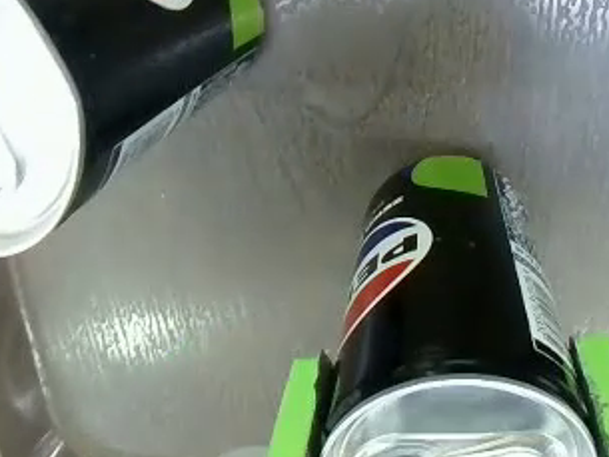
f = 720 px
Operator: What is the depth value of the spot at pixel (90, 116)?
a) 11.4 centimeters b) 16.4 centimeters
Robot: a)
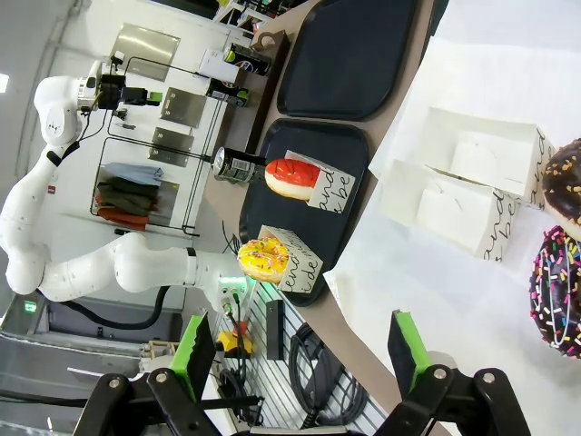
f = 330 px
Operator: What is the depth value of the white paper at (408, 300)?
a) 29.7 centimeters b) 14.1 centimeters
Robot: a)
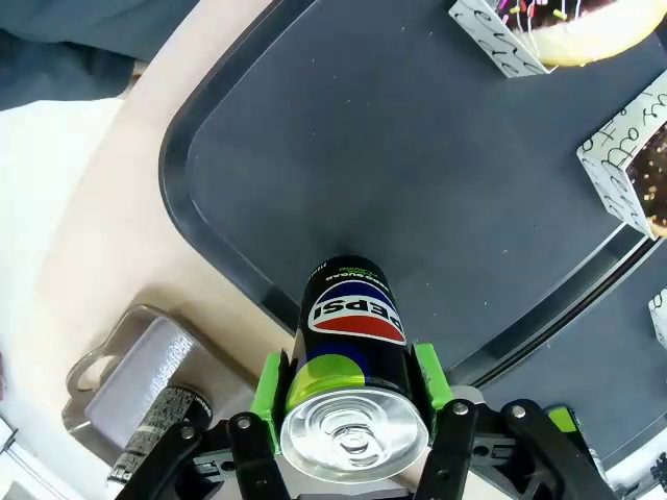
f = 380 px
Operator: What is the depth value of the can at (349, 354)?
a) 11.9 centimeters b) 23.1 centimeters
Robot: a)
